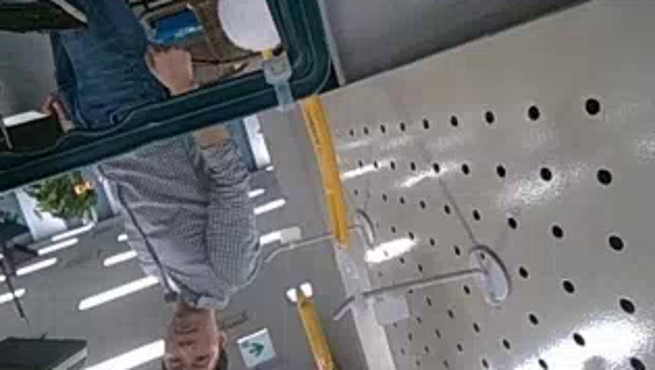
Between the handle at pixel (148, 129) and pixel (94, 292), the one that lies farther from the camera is pixel (94, 292).
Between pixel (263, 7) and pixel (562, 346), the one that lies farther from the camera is pixel (562, 346).
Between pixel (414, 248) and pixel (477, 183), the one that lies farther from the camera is pixel (414, 248).
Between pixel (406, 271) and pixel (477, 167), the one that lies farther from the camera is pixel (406, 271).
